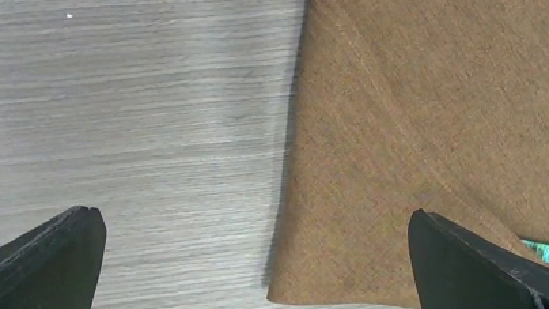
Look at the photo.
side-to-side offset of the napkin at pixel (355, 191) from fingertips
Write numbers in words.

Right by two inches.

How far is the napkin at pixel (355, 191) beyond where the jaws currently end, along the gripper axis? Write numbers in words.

Four inches.

